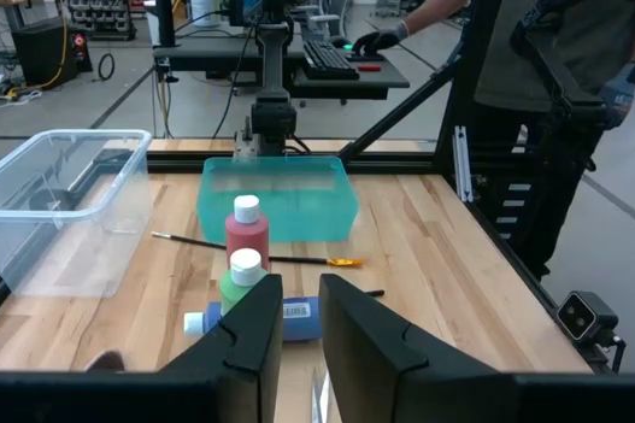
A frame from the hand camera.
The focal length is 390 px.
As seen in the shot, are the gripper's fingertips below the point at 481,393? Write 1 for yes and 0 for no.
0.

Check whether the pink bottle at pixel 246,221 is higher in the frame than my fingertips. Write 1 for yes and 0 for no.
1.

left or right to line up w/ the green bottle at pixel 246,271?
Left for the green bottle at pixel 246,271.

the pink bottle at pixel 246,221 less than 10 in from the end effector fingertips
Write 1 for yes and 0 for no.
0

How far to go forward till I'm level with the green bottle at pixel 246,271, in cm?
20.3 cm more.

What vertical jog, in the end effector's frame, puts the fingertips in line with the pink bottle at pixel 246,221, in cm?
It's 8.9 cm down in the gripper's frame.

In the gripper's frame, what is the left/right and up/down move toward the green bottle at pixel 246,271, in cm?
You'd move 2.9 cm left and 9.9 cm down.

